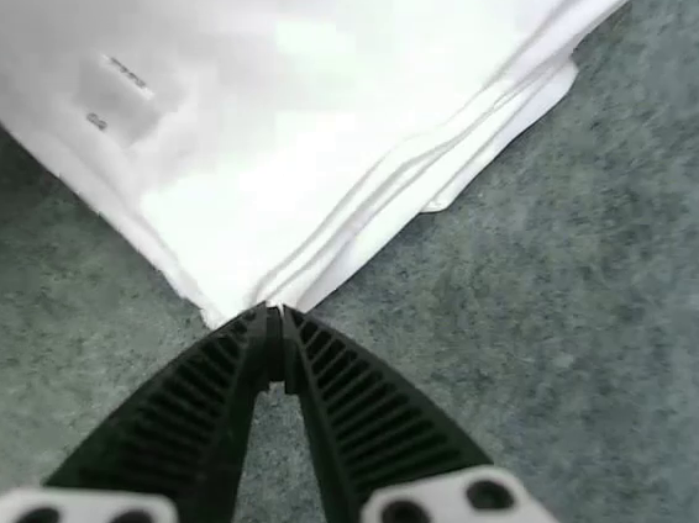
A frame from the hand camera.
As far as I can tell, the white shirt @ <313, 116> is 171 millimetres from the camera.
As far as I can tell, the spot at pixel <74, 431> is 191 millimetres from the camera.
As far as I can tell, the spot at pixel <689, 321> is 207 millimetres from the camera.
As far as I can tell, the spot at pixel <38, 70> is 156 millimetres from the camera.
As far as I can tell, the spot at pixel <689, 368> is 213 millimetres from the camera.
As far as I can tell, the spot at pixel <637, 184> is 191 millimetres from the camera.
